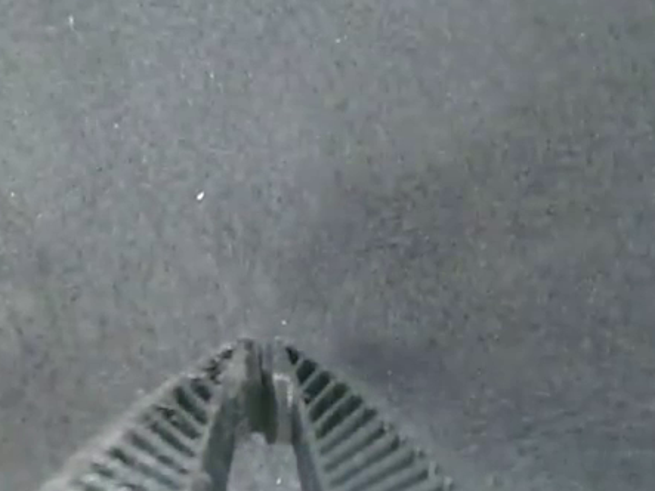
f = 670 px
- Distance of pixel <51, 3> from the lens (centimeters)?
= 14.9
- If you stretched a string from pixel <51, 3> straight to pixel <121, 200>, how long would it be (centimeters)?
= 4.6
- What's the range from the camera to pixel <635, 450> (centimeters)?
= 13.4
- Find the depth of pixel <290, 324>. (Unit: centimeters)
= 14.1
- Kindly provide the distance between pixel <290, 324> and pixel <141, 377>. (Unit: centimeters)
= 3.5
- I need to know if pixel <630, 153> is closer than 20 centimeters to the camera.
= yes
